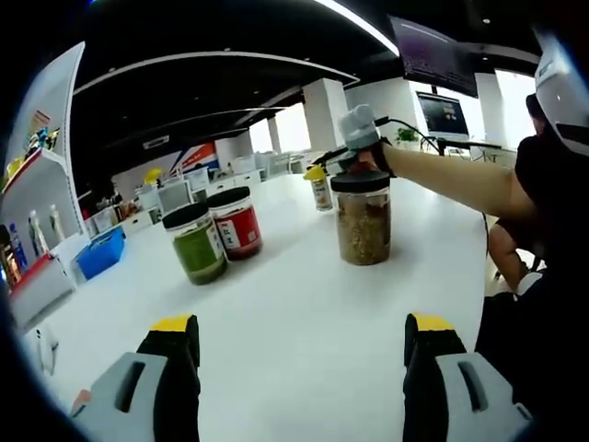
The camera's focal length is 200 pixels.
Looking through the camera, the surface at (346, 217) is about 25.3 centimeters away.
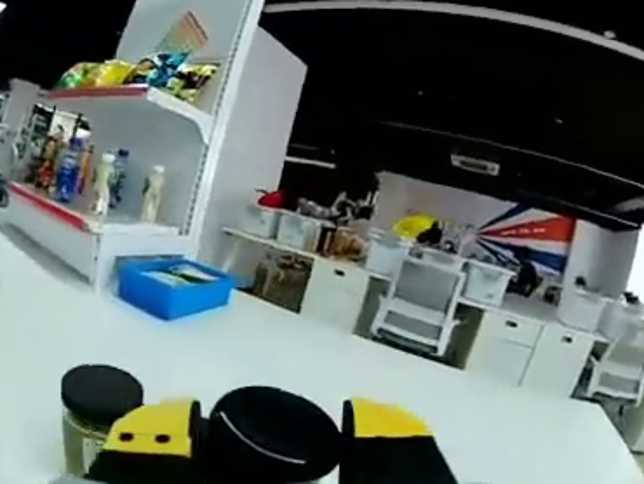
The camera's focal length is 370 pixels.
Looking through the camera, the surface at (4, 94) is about 417.2 centimeters away.
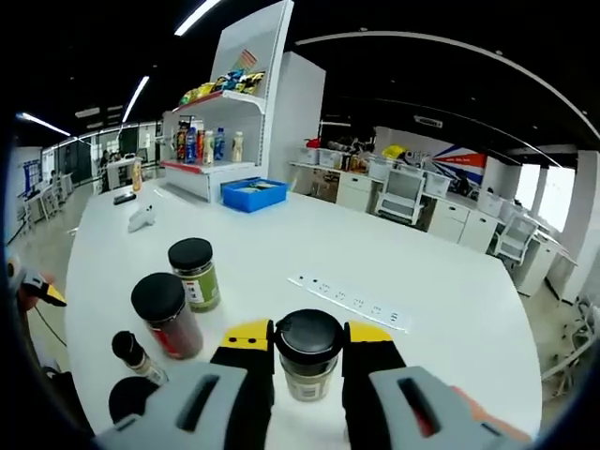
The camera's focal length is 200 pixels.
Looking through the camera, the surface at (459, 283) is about 46.4 centimeters away.
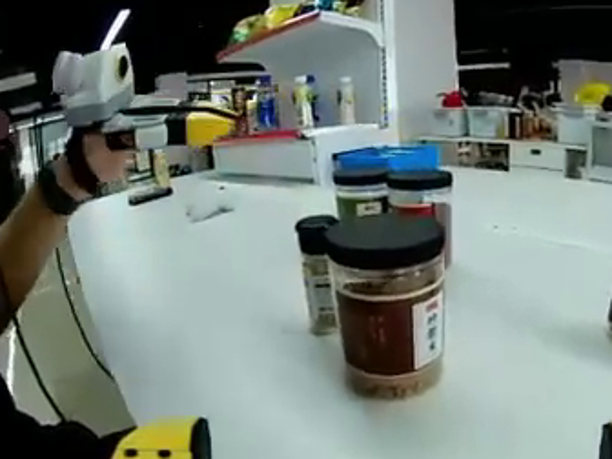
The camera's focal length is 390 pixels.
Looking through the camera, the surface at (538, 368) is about 25.4 centimeters away.
